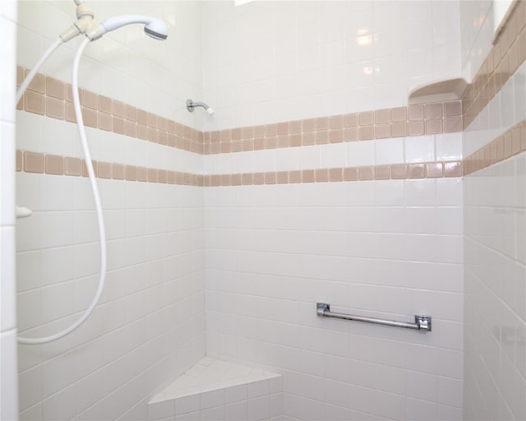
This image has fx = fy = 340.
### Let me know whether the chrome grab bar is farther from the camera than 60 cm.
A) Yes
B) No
A

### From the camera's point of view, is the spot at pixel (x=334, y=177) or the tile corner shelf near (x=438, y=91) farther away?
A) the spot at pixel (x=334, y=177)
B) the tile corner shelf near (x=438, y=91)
A

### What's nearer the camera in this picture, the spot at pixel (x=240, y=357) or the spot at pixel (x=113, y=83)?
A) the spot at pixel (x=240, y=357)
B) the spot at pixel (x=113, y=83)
B

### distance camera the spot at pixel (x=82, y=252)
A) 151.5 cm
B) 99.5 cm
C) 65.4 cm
B

